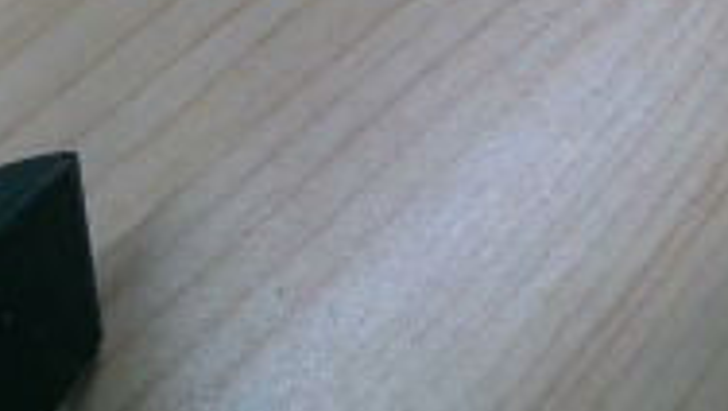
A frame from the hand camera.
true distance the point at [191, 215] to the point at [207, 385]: 0.6 inches
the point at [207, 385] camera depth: 2.9 inches
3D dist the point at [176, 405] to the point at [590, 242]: 1.5 inches
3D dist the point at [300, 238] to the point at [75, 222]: 0.8 inches
